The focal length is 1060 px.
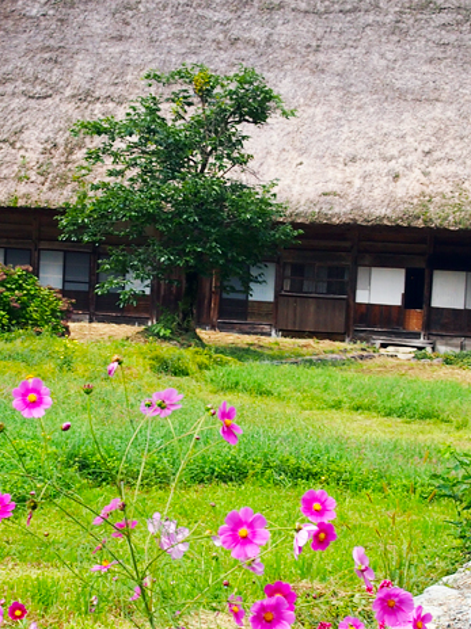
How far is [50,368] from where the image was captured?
11194 mm

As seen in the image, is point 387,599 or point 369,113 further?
point 369,113

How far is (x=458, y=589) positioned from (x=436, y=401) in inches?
262

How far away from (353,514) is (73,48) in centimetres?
1776

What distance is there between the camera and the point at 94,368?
1168 centimetres

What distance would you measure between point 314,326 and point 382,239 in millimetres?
2080

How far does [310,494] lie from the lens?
179 centimetres

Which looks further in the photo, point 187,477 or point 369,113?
point 369,113

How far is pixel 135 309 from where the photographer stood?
70.0 ft

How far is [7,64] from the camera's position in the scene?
871 inches

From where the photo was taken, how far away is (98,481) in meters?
6.55

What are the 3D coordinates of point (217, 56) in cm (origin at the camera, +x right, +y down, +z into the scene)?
(-37, -510, 2165)

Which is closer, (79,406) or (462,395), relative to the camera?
(79,406)

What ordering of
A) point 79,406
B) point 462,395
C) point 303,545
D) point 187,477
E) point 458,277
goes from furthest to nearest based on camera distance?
point 458,277 → point 462,395 → point 79,406 → point 187,477 → point 303,545

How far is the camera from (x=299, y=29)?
71.5 ft

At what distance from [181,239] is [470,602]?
1208cm

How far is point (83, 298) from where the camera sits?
70.4 feet

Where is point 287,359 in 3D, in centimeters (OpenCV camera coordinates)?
(80, 71, 1655)

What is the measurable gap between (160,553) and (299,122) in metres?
19.4

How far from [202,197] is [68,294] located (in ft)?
20.6

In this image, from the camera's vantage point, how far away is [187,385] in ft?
37.2

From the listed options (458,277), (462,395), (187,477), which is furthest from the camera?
(458,277)

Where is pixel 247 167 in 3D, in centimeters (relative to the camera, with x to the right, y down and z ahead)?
(21, -270, 1996)
